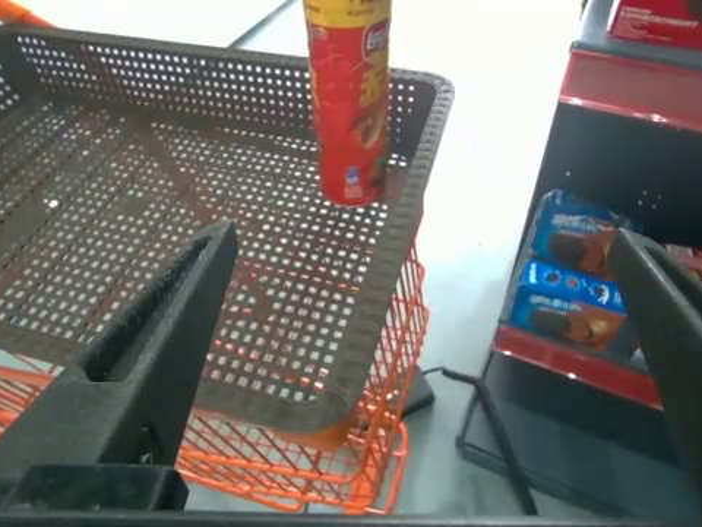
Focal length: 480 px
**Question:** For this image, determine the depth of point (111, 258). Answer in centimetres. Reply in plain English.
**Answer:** Roughly 44 cm.

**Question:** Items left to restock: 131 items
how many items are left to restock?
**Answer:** There are 131 items left to restock.

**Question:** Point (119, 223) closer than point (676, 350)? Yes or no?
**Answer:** No.

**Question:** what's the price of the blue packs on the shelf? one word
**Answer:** Unknown

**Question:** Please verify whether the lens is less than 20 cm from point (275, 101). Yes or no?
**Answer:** No.

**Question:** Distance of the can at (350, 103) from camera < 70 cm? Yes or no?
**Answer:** Yes.

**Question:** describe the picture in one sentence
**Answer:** Two dark gripper fingers frame a view of a red and yellow Lay's canister at a dark perforated basket on an orange wire cart, with a dark shelf holding blue snack packs on the right.

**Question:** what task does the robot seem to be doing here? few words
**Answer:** Moving snacks between basket and shelf

